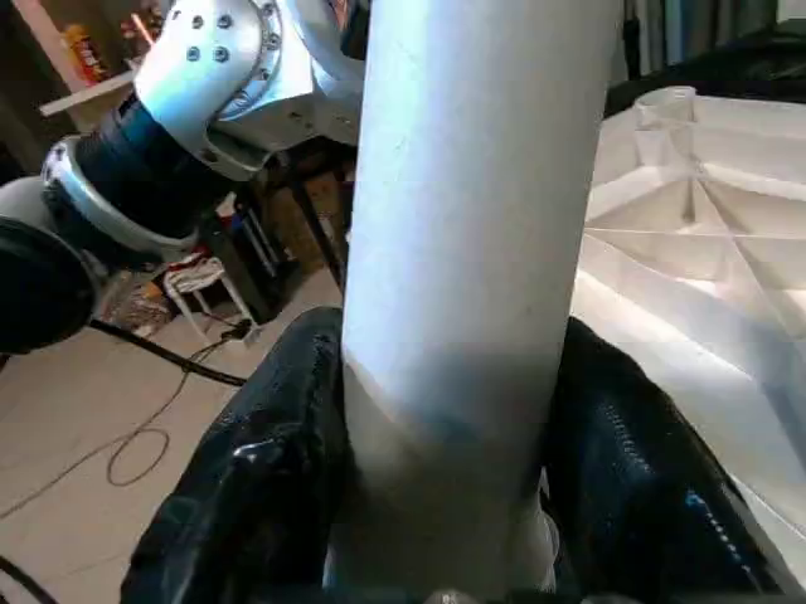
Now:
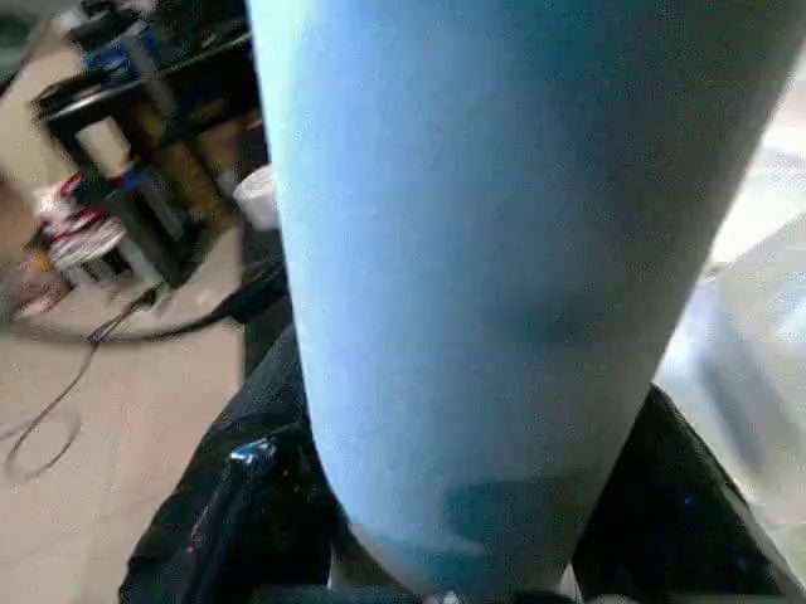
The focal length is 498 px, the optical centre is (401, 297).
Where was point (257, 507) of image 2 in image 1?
on the gripper
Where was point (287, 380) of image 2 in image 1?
on the gripper
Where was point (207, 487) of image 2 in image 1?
on the gripper
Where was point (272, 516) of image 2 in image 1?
on the gripper
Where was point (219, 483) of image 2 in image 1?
on the gripper
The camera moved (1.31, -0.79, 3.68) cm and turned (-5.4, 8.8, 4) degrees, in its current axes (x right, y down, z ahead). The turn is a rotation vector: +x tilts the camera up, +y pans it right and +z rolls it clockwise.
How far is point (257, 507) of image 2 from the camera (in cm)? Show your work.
Same point in image 1: it moves with the camera, so can't triangulate
Depth by eye ≈ 6.3 cm
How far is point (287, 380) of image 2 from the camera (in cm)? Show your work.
Same point in image 1: it moves with the camera, so can't triangulate
Depth by eye ≈ 7.8 cm
